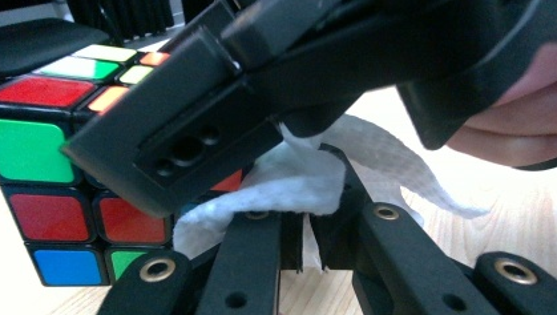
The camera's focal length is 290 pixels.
Q1. Along the viewing direction, how far away is the surface at (33,41)?
A1. 942 mm

Q2. how far away is the surface at (73,120) from the camera in this shot
A2. 76 mm

Q3. What's the distance from my viewpoint to the surface at (20,168)?
A3. 82 mm

Q4. how far between the surface at (76,231) and the surface at (92,229)
A4. 8 mm

Q5. Roughly how far is the surface at (73,120) from the surface at (33,41) in the actual scene?
A5. 1203 mm

